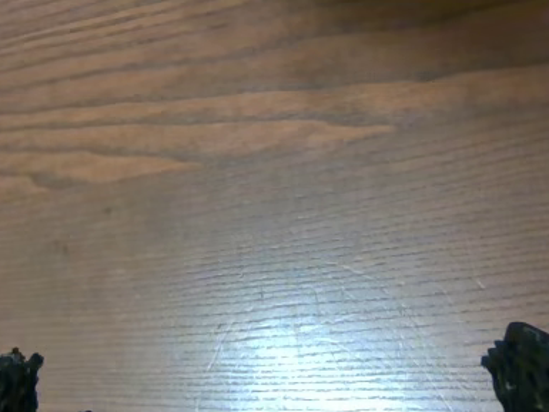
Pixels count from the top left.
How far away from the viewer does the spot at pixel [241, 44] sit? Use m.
0.240 meters
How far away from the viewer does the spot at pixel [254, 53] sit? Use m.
0.239 meters
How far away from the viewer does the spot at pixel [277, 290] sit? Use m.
0.247 meters
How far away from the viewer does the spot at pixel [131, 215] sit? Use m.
0.260 meters
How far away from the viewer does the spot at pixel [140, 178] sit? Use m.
0.257 meters
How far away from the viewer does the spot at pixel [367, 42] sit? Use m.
0.228 meters
